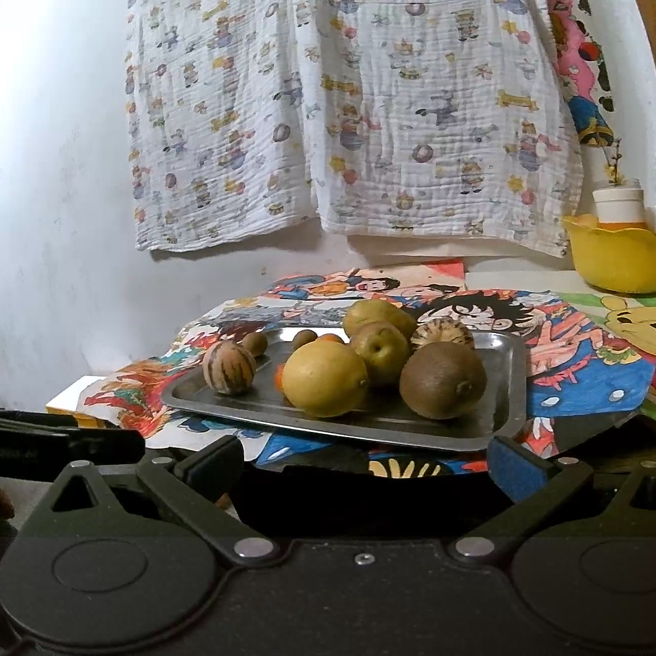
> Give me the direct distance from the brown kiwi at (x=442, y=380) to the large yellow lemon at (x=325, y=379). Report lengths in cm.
approximately 7.8 cm
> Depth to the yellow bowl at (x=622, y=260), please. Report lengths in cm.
approximately 41.7 cm
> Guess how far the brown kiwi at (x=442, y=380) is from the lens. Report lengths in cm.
approximately 23.5 cm
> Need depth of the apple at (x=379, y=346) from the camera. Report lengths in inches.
approximately 11.2 in
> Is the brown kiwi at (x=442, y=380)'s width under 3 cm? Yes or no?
no
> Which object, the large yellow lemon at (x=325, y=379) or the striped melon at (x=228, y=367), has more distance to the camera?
the striped melon
